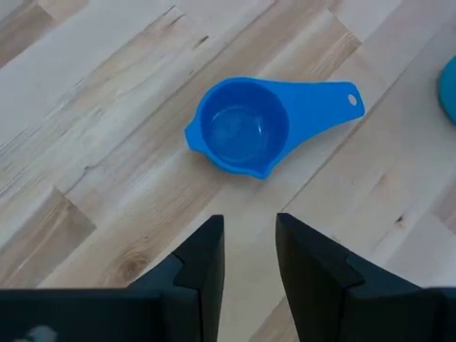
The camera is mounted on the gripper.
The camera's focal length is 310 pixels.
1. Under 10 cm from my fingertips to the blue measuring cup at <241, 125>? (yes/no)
No
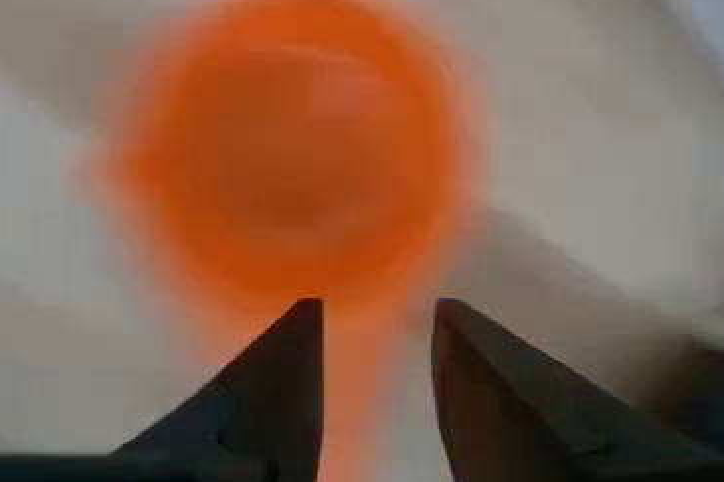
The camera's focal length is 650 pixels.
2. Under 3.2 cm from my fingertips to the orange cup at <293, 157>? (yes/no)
No
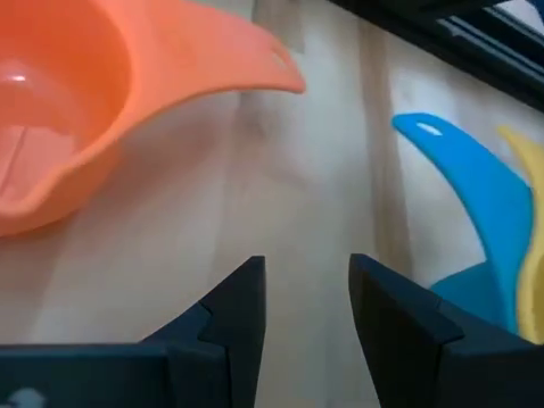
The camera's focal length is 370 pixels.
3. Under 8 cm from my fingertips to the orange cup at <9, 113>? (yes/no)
No
